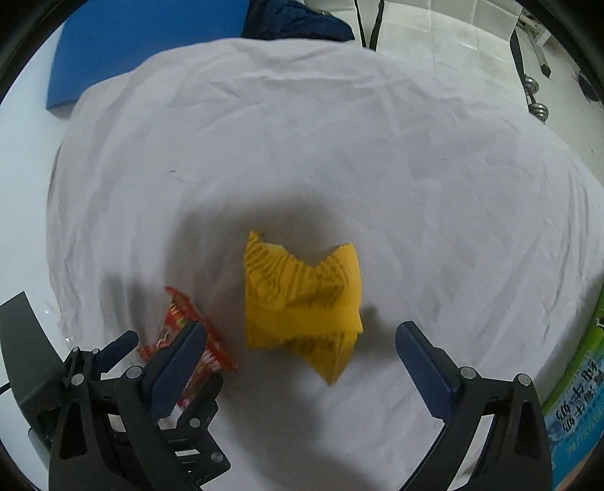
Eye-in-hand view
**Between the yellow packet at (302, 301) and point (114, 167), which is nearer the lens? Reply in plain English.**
Between point (114, 167) and the yellow packet at (302, 301), the lens is nearest to the yellow packet at (302, 301).

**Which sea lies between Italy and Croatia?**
The Adriatic Sea

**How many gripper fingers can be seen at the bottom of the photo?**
There are two gripper fingers.

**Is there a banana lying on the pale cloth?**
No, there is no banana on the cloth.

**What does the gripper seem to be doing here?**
It seems to be getting ready to pick up the crumpled yellow item from the cloth.

